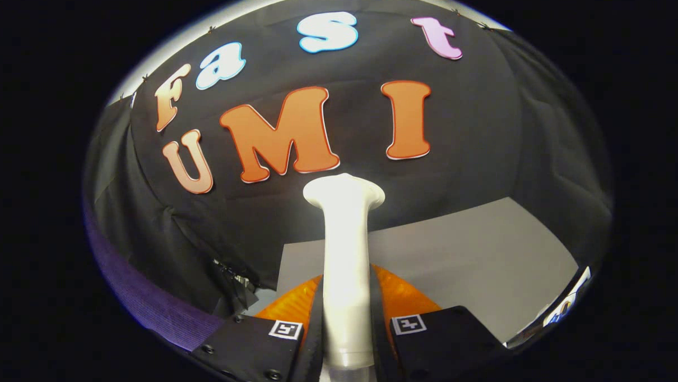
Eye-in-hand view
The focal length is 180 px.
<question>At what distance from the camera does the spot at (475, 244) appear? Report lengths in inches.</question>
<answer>about 9.8 inches</answer>
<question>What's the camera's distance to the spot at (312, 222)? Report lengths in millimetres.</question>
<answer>about 735 millimetres</answer>
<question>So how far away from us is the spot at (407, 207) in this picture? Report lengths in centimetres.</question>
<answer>about 71.5 centimetres</answer>
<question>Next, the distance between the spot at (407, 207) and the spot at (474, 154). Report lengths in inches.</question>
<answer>about 15.3 inches</answer>
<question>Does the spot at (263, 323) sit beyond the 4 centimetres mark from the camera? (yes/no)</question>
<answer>yes</answer>
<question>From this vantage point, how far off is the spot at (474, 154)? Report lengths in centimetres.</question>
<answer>about 57.3 centimetres</answer>
